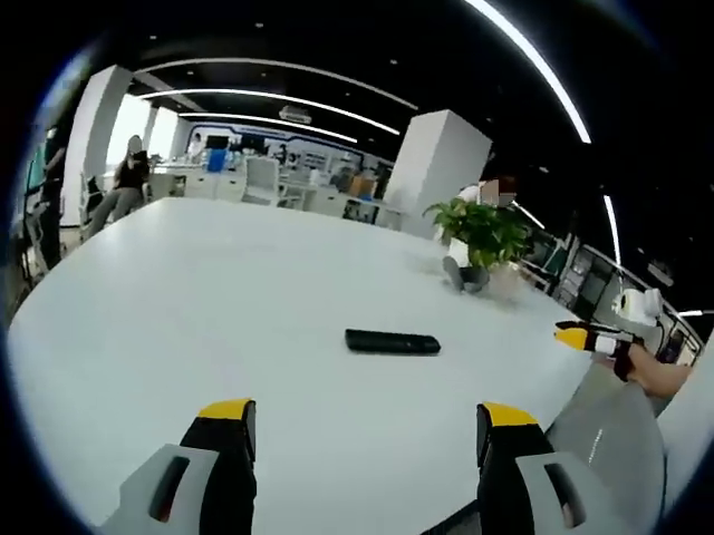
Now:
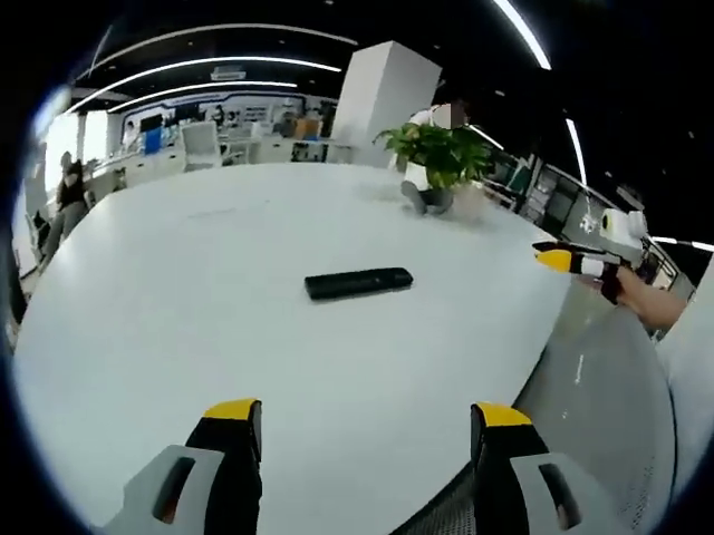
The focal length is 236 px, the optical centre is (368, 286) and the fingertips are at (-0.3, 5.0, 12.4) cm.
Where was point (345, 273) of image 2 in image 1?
[381, 333]
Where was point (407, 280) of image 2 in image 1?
[435, 348]
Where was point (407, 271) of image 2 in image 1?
[437, 340]
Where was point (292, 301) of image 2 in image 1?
[328, 347]
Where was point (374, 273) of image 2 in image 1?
[407, 337]
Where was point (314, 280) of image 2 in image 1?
[353, 332]
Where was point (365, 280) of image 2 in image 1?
[398, 342]
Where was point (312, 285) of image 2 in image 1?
[351, 337]
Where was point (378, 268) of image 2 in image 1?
[412, 333]
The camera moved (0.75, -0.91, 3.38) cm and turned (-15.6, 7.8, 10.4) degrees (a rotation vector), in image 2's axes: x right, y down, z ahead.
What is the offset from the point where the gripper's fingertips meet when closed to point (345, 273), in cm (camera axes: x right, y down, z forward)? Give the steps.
Same point in image 1: (381, 333)
Lens distortion: small
With the camera's turn undone = (381, 333) rotated by (15.6, -7.8, -10.4) degrees = (351, 268)
Shift in x = 351 - 345 = 6 px, too small to triangulate
Estimated depth: about 31.3 cm
Right of the camera = (x - centre x) * depth / focal length = (345 - 368) * 31.3 / 236 = -3.1 cm
Down from the camera = (y - centre y) * depth / focal length = (273 - 286) * 31.3 / 236 = -1.7 cm
From the fingertips = (right, down, depth) - fingertips = (-3.1, -1.7, 31.3) - (-0.3, 5.0, 12.4) = (-2.8, -6.7, 18.9) cm
Between the fingers? no
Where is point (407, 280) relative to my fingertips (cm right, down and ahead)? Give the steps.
Same point in image 1: (435, 348)
Lens distortion: small
With the camera's turn undone = (435, 348) rotated by (15.6, -7.8, -10.4) degrees = (404, 272)
Shift in y = 272 - 280 = -8 px, too small to triangulate
Estimated depth: about 33.8 cm
Right of the camera = (x - centre x) * depth / focal length = (407 - 368) * 33.8 / 236 = 5.6 cm
Down from the camera = (y - centre y) * depth / focal length = (280 - 286) * 33.8 / 236 = -0.9 cm
From the fingertips = (right, down, depth) - fingertips = (5.6, -0.9, 33.8) - (-0.3, 5.0, 12.4) = (5.9, -5.9, 21.4) cm
Between the fingers? no
